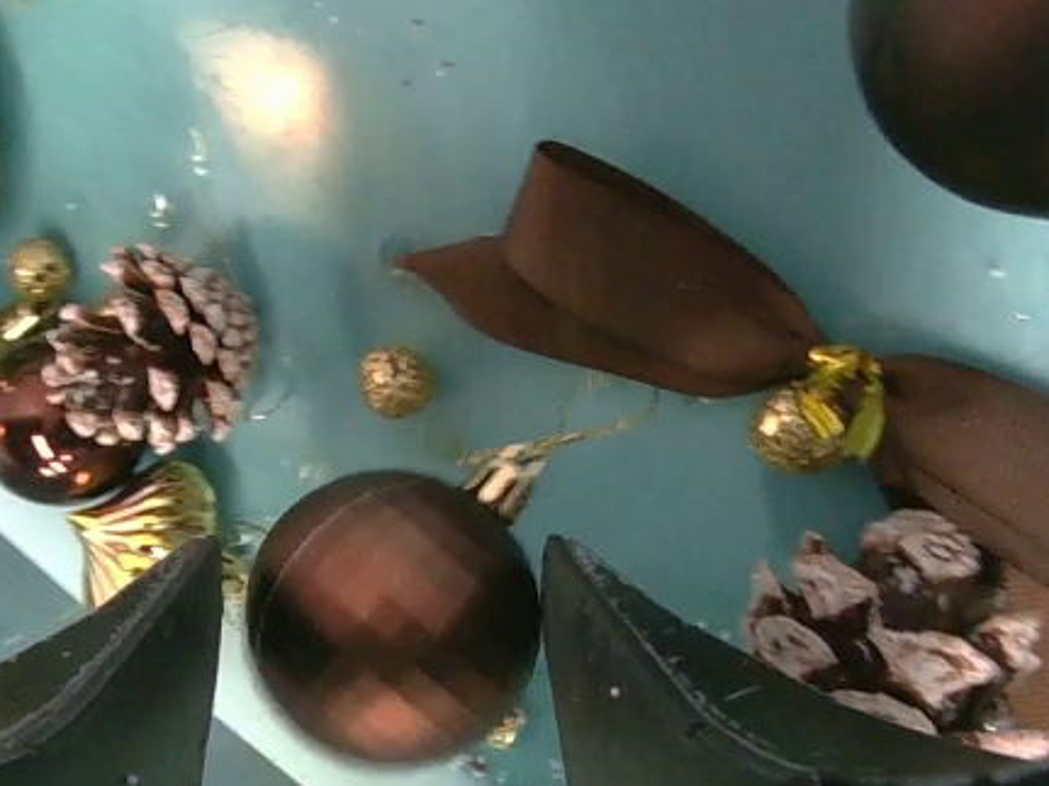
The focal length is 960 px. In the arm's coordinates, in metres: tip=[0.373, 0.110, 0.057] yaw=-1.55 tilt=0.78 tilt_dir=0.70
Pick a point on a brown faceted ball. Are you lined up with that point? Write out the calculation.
Brown faceted ball: pixel (390, 587)
Spot straight below the gripper: (380, 561)
Gap right in the picture ≈ 0.010 m
Gap up in the picture ≈ 0.004 m
Picture right, in the arm's axes = (cos(yaw), sin(yaw)) = (cos(-1.55), sin(-1.55)) = (0.021, -1.000)
Picture up, in the arm's axes = (-sin(yaw), cos(yaw)) = (1.000, 0.021)
Move = gap right × picture right + gap up × picture up = 0.010 × (0.021, -1.000) + 0.004 × (1.000, 0.021) = (0.004, -0.010) m
New position = tip + move = (0.373, 0.110) + (0.004, -0.010) = (0.377, 0.100) m
Distance to move = √(0.004² + (-0.010)²) = 0.011 m
Lined up (within 0.02 m)? 0.011 < 0.02, so yes
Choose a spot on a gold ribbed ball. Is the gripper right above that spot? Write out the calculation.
Gold ribbed ball: pixel (395, 375)
Spot straight below the gripper: (380, 561)
Gap right in the picture ≈ -0.018 m
Gap up in the picture ≈ 0.021 m
Picture right, in the arm's axes = (cos(yaw), sin(yaw)) = (cos(-1.55), sin(-1.55)) = (0.021, -1.000)
Picture up, in the arm's axes = (-sin(yaw), cos(yaw)) = (1.000, 0.021)
Move = gap right × picture right + gap up × picture up = -0.018 × (0.021, -1.000) + 0.021 × (1.000, 0.021) = (0.021, 0.018) m
New position = tip + move = (0.373, 0.110) + (0.021, 0.018) = (0.394, 0.128) m
Distance to move = √(0.021² + 0.018²) = 0.028 m
Lined up (within 0.02 m)? 0.028 ≥ 0.02, so no
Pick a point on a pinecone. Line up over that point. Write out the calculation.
Pinecone: pixel (164, 351)
Spot straight below the gripper: (380, 561)
Gap right in the picture ≈ -0.053 m
Gap up in the picture ≈ 0.026 m
Picture right, in the arm's axes = (cos(yaw), sin(yaw)) = (cos(-1.55), sin(-1.55)) = (0.021, -1.000)
Picture up, in the arm's axes = (-sin(yaw), cos(yaw)) = (1.000, 0.021)
Move = gap right × picture right + gap up × picture up = -0.053 × (0.021, -1.000) + 0.026 × (1.000, 0.021) = (0.025, 0.054) m
New position = tip + move = (0.373, 0.110) + (0.025, 0.054) = (0.398, 0.164) m
Distance to move = √(0.025² + 0.054²) = 0.060 m
Lined up before moving (within 0.02 m)? 0.060 ≥ 0.02, so no
